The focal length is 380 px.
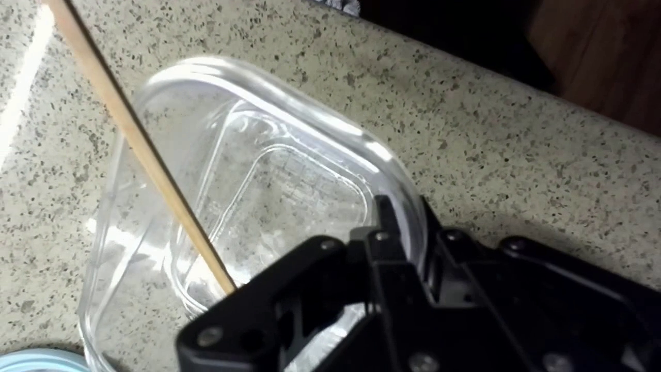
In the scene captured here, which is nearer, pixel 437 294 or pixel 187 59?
pixel 437 294

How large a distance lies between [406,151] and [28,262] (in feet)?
1.001

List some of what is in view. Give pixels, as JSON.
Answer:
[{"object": "wooden stick", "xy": [150, 155]}]

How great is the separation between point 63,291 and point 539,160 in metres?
0.372

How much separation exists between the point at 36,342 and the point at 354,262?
315 millimetres

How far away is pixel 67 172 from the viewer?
0.960 ft

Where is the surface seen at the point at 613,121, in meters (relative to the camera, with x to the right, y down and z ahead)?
(0.197, -0.046, 0.267)

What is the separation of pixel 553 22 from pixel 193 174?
1.133 metres

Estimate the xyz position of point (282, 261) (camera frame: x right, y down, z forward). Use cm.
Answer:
(-1.5, 2.2, 11.3)

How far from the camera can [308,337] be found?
0.375 ft

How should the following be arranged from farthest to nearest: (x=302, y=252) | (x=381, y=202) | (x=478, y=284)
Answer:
(x=381, y=202), (x=302, y=252), (x=478, y=284)

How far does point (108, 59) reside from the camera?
0.287 meters

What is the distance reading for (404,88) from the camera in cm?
27.4

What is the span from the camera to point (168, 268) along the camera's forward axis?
289 mm

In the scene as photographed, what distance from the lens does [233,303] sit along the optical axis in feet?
0.312

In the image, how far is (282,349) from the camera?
9.1 cm

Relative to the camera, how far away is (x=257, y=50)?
0.918ft

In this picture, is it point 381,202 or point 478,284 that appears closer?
point 478,284
